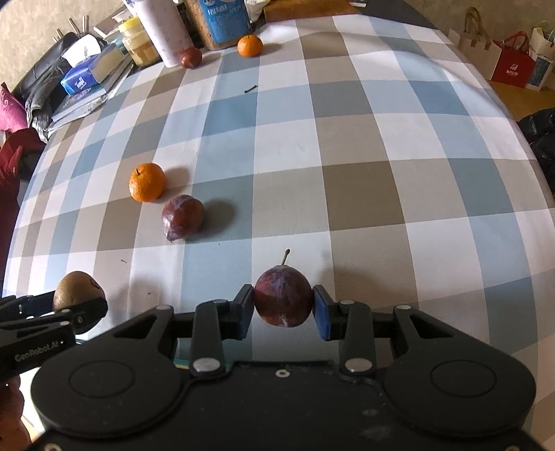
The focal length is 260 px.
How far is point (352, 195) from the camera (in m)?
0.213
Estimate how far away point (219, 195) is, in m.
0.236
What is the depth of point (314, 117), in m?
0.255
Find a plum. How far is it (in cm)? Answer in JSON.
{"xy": [283, 295], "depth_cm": 12.6}
